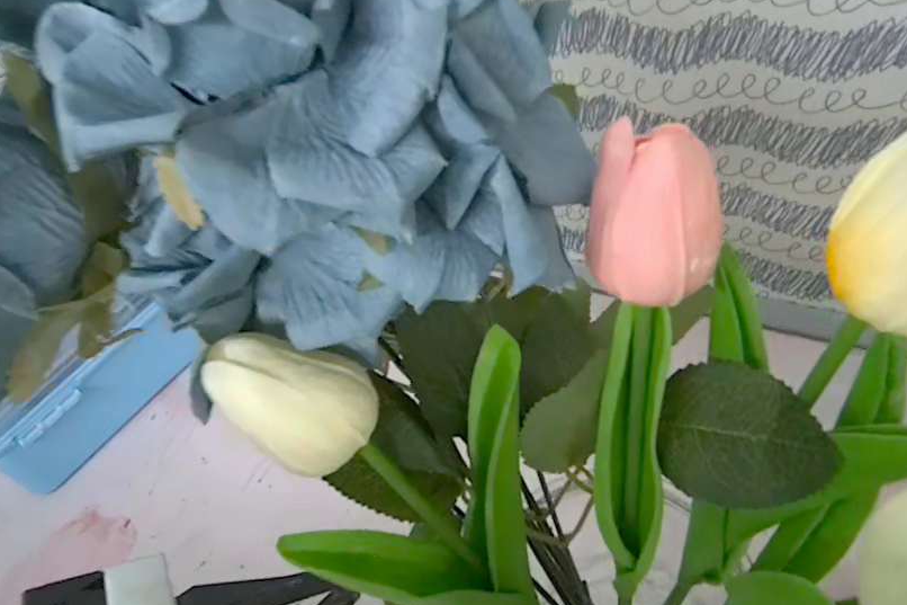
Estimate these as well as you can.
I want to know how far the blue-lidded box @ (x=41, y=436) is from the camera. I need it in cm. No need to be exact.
Roughly 55 cm
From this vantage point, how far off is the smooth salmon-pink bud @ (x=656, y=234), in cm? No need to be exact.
Roughly 18 cm
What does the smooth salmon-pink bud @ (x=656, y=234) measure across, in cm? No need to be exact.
Roughly 3 cm
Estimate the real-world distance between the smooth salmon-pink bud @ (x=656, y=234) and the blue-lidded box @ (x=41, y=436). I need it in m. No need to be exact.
Roughly 0.51 m
